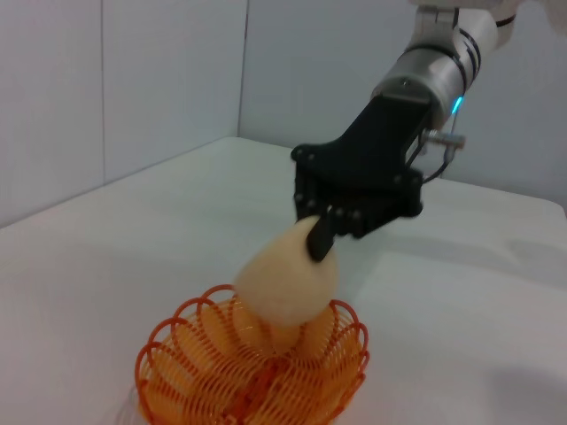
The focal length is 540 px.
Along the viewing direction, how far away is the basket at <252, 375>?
The camera is 13.9 inches from the basket at <252, 375>.

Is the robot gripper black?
Yes, the gripper is black.

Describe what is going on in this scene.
A robot arm with a black gripper is holding a pale, rounded object above an orange basket with a looped rim. The basket sits on a white surface, with plain light walls behind it.

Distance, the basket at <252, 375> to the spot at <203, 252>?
About 7.8 inches apart.

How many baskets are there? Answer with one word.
One

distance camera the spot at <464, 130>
32.6 inches.

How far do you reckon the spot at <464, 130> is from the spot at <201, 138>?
About 15.9 inches.

